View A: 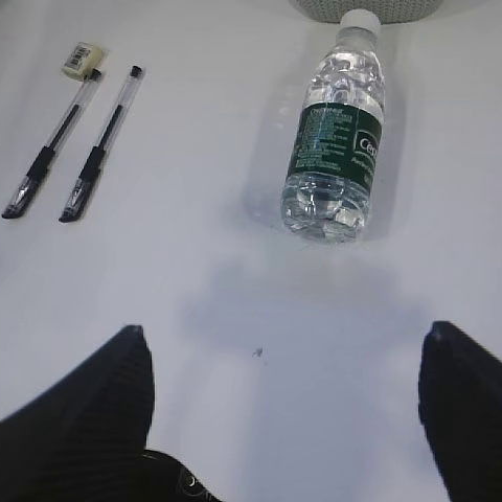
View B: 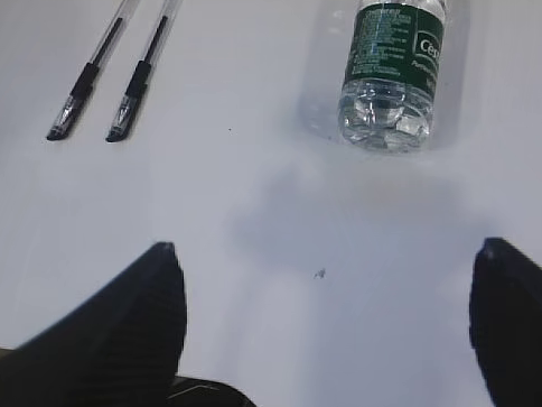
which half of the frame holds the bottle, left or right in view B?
right
